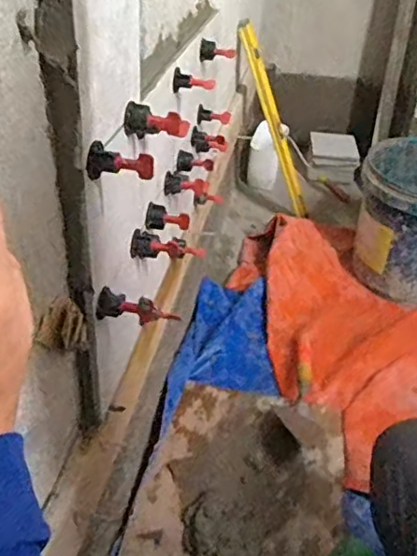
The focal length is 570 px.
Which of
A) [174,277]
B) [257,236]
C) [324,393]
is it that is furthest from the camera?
[257,236]

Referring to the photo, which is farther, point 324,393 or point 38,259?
point 324,393

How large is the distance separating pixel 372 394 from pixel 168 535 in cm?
48.3

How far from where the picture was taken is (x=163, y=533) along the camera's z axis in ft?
2.942

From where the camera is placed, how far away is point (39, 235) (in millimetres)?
441

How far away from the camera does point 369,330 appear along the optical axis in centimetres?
129.2

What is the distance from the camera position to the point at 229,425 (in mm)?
1056

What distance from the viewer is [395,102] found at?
1727 millimetres

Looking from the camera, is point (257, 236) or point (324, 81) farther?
point (324, 81)

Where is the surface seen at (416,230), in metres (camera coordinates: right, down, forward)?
(0.477, -0.109, 1.276)

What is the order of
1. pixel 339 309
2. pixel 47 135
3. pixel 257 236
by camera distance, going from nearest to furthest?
pixel 47 135 → pixel 339 309 → pixel 257 236

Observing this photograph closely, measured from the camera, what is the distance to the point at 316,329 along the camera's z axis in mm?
1271

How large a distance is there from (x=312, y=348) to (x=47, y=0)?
3.218ft

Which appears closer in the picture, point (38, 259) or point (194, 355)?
point (38, 259)

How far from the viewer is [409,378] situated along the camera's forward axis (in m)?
1.199

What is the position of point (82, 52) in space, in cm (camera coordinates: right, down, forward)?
(-8.8, -15.8, 38.7)

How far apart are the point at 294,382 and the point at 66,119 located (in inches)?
33.93

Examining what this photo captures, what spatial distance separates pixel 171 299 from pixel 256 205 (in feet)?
2.768

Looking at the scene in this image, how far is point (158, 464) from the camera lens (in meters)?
0.988

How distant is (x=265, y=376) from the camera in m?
1.188

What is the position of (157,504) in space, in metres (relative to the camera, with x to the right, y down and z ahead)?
(-0.077, 0.346, 0.932)

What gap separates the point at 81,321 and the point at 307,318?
84.2 centimetres

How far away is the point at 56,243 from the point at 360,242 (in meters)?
1.073
